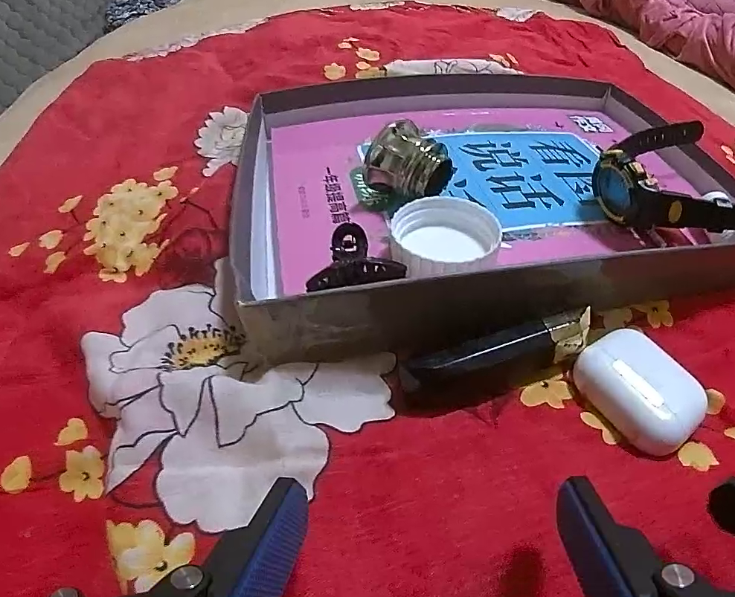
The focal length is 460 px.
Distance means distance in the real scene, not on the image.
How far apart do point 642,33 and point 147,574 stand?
3.341 feet

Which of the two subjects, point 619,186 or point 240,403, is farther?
point 619,186

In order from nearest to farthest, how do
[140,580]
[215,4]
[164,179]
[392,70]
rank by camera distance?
1. [140,580]
2. [164,179]
3. [392,70]
4. [215,4]

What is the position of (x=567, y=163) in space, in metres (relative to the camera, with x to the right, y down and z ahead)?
(0.131, -0.095, 0.279)

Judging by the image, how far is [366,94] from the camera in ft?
1.066

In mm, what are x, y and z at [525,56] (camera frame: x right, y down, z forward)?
(175, -300, 472)

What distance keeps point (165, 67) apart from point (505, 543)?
1.958 ft

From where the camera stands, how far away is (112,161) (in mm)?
309

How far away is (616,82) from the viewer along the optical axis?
43.0 cm

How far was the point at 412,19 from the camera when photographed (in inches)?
21.70

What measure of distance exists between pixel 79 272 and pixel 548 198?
279 mm

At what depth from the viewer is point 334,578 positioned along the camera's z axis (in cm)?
11.9

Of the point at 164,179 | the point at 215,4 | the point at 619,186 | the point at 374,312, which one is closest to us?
the point at 374,312

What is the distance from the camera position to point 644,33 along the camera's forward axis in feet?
2.182

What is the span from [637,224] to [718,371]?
0.294 ft

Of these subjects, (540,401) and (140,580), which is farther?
(540,401)

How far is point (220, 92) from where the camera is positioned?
0.387 metres

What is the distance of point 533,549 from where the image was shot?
12.1 cm

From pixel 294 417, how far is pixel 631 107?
361 millimetres

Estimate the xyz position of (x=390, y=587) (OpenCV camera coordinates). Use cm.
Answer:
(0.5, 8.6, 11.7)

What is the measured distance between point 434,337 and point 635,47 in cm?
79.0

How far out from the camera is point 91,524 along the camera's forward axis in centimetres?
13.0

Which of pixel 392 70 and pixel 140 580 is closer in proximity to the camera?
pixel 140 580
